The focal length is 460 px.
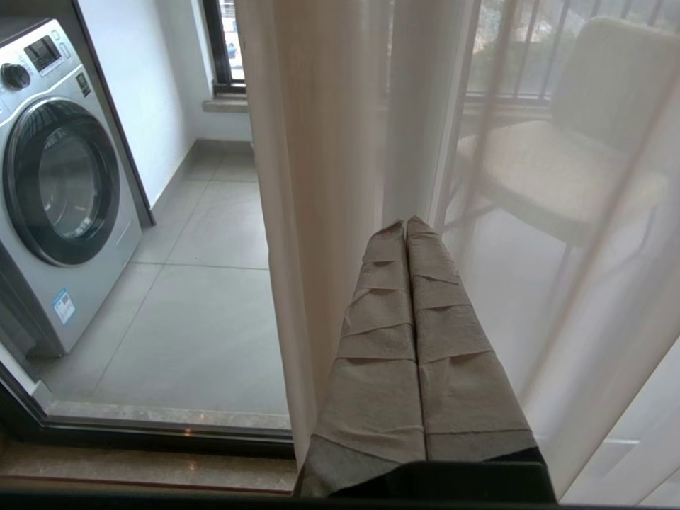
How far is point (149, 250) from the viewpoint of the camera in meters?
1.709

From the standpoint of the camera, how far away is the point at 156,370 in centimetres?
137.3

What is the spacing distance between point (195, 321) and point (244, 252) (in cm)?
32.2

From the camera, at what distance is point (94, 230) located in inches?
56.11

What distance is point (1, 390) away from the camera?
3.485 ft

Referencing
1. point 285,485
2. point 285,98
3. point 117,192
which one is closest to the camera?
point 285,98

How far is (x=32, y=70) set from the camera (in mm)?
1174

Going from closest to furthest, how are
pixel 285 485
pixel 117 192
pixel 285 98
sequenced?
pixel 285 98, pixel 285 485, pixel 117 192

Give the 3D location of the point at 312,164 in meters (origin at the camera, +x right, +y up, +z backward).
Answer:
(-0.022, 0.074, -0.386)

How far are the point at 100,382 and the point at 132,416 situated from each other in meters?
0.196

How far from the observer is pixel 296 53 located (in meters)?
0.338

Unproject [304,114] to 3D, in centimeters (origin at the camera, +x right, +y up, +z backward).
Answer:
(-2.7, 10.9, -36.1)

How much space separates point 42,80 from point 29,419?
0.838m

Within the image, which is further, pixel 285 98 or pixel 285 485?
pixel 285 485

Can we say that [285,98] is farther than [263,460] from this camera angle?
No

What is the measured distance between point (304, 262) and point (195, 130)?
1879 mm

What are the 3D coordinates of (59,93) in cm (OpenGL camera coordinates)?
(-73.4, 42.4, -125.6)

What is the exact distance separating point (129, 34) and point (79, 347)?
3.455 ft

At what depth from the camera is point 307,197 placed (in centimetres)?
40.4

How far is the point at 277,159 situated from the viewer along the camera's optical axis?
37.8 centimetres

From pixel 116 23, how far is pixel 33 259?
0.841m

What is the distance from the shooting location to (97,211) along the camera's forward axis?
1.440m

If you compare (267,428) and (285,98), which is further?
(267,428)
